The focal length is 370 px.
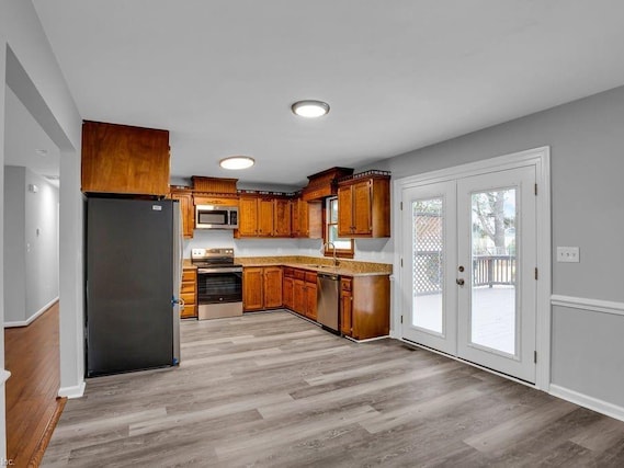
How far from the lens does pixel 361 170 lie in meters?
5.77

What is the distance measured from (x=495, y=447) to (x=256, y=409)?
1.76m

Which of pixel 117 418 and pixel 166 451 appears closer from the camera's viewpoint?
pixel 166 451

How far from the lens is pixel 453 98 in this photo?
9.73 feet

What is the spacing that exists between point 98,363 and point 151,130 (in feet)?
7.67

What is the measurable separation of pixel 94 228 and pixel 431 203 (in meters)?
3.66

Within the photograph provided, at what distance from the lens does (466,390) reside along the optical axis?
3274mm

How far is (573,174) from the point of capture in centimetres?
303

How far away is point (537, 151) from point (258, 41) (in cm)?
261

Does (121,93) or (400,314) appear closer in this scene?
(121,93)

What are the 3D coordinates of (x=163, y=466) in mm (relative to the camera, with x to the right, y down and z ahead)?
(-891, 1402, 2267)

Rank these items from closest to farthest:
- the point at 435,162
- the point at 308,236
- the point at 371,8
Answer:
1. the point at 371,8
2. the point at 435,162
3. the point at 308,236

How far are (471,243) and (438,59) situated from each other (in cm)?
221

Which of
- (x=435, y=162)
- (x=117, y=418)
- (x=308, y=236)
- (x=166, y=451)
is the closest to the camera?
(x=166, y=451)

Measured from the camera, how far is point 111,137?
3.61 metres

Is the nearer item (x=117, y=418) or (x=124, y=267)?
(x=117, y=418)

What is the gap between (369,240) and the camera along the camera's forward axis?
5629mm

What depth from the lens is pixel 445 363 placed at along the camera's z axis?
3.99 m

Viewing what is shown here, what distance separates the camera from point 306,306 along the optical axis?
630 cm

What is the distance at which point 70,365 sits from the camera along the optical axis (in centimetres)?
325

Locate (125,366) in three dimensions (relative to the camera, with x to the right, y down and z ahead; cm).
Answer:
(-186, 133, 377)

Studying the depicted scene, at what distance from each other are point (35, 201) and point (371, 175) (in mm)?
5655

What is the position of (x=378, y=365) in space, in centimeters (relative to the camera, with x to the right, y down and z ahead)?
(72, 142, 397)
